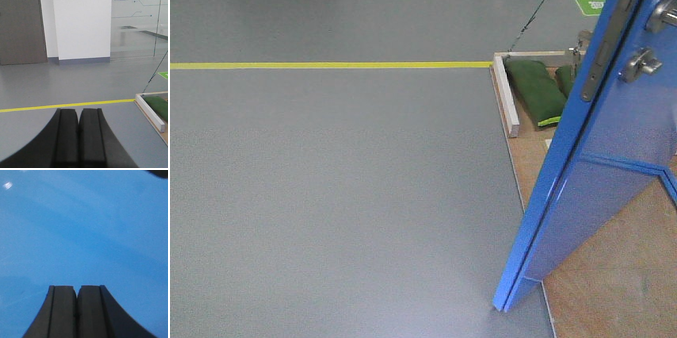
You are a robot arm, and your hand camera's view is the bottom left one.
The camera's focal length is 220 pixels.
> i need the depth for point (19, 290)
21.6 centimeters.
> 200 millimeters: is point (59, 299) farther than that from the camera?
No.
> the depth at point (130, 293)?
23.4 centimeters.
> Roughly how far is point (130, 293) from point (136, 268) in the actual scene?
2.6 centimeters.
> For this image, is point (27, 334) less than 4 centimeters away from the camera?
No.
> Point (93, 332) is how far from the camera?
7.9 centimeters.
